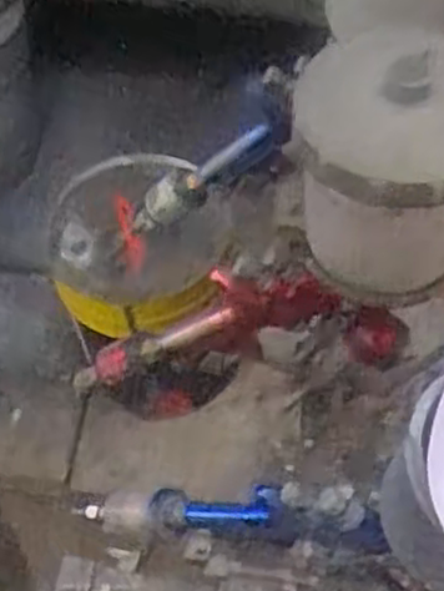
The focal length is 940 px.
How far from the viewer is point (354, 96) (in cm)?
42.8

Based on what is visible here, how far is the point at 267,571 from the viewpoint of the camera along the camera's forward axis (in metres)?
0.623

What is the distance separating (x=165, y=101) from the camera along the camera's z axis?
1522 mm

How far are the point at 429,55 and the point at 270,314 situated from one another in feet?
0.699

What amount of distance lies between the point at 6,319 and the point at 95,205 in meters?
0.261

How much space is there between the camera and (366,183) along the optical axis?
1.407 feet

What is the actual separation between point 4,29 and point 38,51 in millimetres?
62

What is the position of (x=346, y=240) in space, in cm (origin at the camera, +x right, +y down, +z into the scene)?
(6.2, -2.7, 47.7)

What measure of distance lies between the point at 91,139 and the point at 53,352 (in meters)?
0.364

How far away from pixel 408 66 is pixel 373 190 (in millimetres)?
60

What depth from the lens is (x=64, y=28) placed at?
152.3 centimetres

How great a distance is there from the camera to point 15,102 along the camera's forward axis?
162.9cm

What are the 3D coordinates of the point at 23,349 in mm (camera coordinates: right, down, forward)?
(-344, 96, 1633)

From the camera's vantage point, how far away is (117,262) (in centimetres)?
135.6

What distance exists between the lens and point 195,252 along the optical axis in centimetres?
123.3

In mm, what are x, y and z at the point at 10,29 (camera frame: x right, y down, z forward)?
(-335, -417, 1552)

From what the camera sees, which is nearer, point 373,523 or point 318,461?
point 373,523

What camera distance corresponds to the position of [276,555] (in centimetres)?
62.6

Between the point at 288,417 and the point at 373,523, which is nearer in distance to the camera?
the point at 373,523

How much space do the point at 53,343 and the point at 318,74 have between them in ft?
4.015

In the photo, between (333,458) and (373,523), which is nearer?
(373,523)
